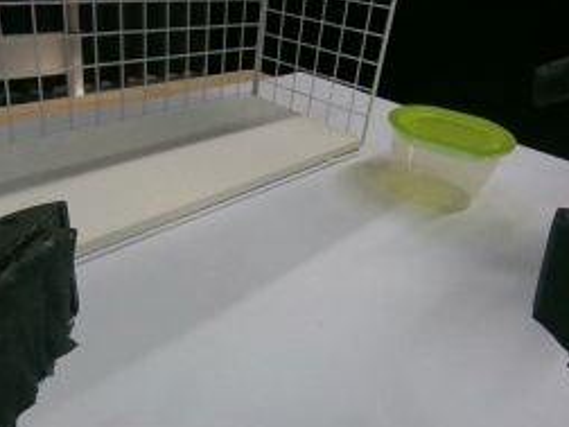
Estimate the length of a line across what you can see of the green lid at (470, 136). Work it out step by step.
Physical span ≈ 10.3 cm
Edge pixels: (389, 116), (514, 147)
Span in the image = √((514 - 389)² + (147 - 116)²) = 129 px
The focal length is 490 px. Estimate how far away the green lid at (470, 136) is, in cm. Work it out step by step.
Distance = focal length × physical span / span in the image = 490 × 10.3 / 129 = 39.1 cm
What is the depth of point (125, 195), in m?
0.343
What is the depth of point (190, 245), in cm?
32.6
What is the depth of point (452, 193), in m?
0.407
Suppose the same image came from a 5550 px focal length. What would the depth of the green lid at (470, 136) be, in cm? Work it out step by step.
Distance = focal length × physical span / span in the image = 5550 × 10.3 / 129 = 443.1 cm
